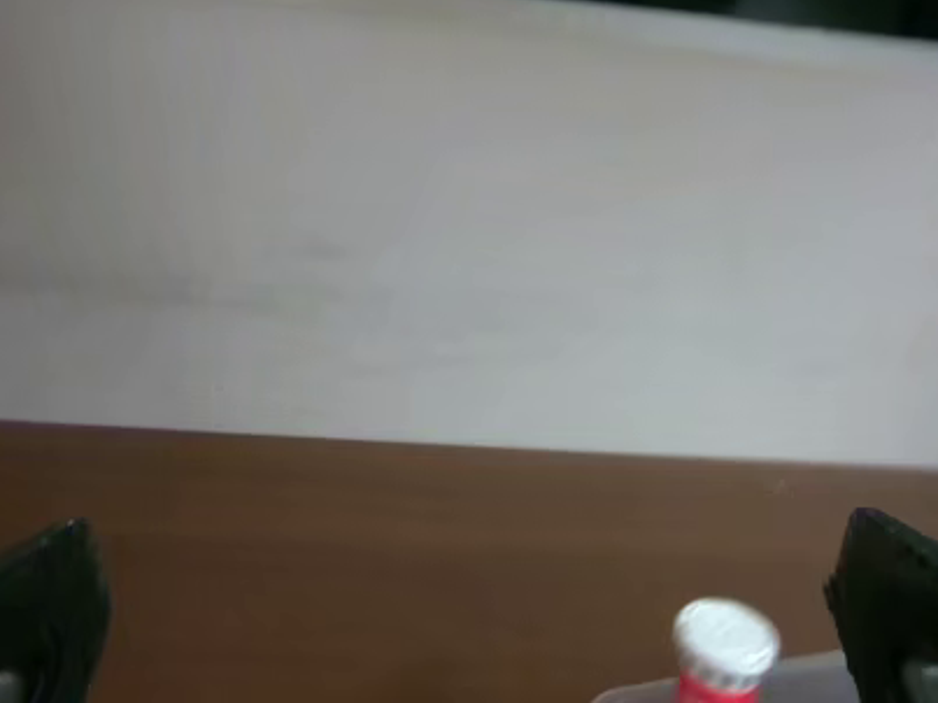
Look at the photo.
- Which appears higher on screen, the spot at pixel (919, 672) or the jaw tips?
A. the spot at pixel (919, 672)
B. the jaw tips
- B
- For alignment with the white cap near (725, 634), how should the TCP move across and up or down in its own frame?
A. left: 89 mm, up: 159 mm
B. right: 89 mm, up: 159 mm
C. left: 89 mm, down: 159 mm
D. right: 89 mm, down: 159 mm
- D
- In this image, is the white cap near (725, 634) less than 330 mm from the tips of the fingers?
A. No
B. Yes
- B
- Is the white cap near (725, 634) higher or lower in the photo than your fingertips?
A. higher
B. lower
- B
